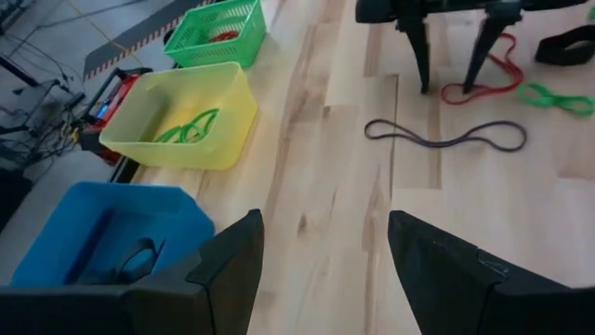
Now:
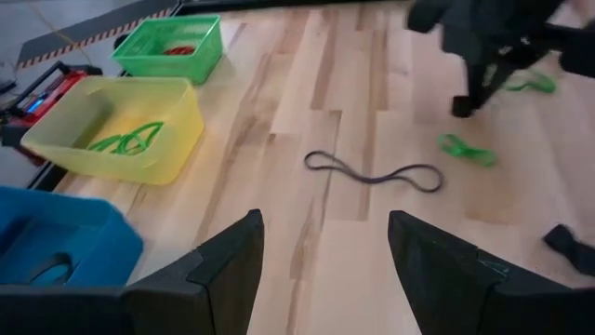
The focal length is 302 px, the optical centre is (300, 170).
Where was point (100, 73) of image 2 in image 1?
[153, 72]
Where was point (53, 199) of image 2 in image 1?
[132, 190]
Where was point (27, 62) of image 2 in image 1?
[91, 74]
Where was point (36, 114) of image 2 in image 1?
[104, 119]
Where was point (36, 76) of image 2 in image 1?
[100, 85]
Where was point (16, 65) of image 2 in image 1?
[83, 78]
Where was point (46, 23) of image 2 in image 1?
[102, 34]
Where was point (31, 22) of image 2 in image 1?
[89, 37]
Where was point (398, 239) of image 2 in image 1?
on the gripper
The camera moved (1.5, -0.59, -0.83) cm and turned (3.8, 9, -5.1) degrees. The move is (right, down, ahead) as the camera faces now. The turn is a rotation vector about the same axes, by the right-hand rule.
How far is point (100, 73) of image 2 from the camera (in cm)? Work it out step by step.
Same point in image 1: (153, 72)
Lens distortion: small
Without the rotation = (153, 72) rotated by (-3.8, -9, 5.1) degrees = (103, 70)
Disparity in x = 103 - 100 = 3 px, too small to triangulate
Depth by eye ≈ 154.4 cm
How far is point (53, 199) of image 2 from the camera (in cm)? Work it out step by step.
Same point in image 1: (132, 190)
Lens distortion: small
Without the rotation = (132, 190) rotated by (-3.8, -9, 5.1) degrees = (60, 195)
Disparity in x = 60 - 53 = 7 px, too small to triangulate
Depth by eye ≈ 30.0 cm
